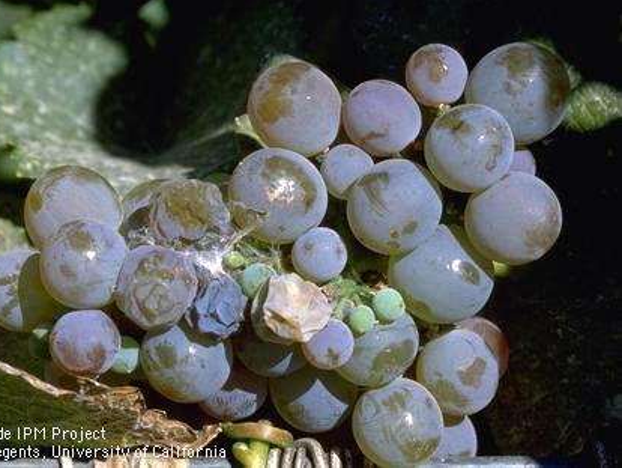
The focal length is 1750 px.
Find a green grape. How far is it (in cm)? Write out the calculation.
Position in the image: (69, 202)
Edges: (24, 211), (116, 193)
Size in pixels = √((116 − 24)² + (211 − 193)²) = 94 px
Actual size ≈ 1.4 cm
Depth = focal length × actual size / size in pixels = 1750 × 1.4 / 94 = 26.1 cm
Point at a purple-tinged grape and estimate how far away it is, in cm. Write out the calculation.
Position in the image: (278, 194)
Edges: (238, 164), (319, 223)
Size in pixels = √((319 − 238)² + (223 − 164)²) = 100 px
Actual size ≈ 1.4 cm
Depth = focal length × actual size / size in pixels = 1750 × 1.4 / 100 = 24.5 cm
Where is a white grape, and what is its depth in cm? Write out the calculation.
Position in the image: (522, 89)
Edges: (481, 59), (564, 118)
Size in pixels = √((564 − 481)² + (118 − 59)²) = 102 px
Actual size ≈ 1.5 cm
Depth = focal length × actual size / size in pixels = 1750 × 1.5 / 102 = 25.7 cm
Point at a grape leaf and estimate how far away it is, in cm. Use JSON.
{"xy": [36, 104], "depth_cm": 35.0}
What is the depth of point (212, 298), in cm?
24.9
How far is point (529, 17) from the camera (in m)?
0.292
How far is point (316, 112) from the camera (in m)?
0.255
